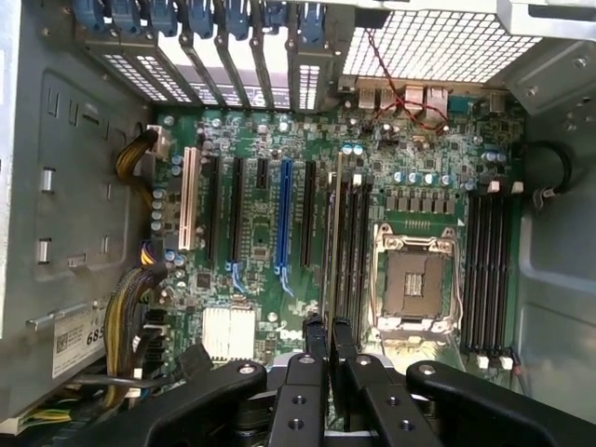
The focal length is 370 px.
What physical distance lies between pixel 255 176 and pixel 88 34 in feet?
0.502

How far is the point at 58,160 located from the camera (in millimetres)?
203

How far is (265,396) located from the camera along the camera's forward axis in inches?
3.88

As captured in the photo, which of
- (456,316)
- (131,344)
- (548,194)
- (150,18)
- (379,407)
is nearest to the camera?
(379,407)

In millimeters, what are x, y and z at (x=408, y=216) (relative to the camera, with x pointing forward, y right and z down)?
(317, 96, -10)

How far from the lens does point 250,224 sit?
0.317m

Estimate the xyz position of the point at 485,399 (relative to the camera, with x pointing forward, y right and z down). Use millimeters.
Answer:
(87, 45, 41)

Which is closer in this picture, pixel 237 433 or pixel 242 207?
pixel 237 433

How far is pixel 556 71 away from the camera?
22.2cm

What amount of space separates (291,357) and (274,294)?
0.666 feet

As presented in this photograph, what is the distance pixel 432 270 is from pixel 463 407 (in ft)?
0.778

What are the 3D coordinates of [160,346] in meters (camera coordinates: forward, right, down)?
(0.309, -0.116, 0.101)

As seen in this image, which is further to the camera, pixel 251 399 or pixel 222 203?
pixel 222 203

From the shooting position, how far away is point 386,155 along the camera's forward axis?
0.317m

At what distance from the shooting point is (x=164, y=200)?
0.314 metres

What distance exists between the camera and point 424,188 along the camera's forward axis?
12.48 inches

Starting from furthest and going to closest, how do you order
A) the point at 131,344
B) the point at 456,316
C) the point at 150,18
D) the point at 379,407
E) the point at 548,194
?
the point at 456,316, the point at 548,194, the point at 131,344, the point at 150,18, the point at 379,407

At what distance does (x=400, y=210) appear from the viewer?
315mm

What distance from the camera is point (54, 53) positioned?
0.193m

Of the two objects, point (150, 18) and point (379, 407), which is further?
point (150, 18)

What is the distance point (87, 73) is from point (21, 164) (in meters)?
0.079

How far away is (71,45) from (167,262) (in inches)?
6.62

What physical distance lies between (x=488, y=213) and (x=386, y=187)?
0.297 ft
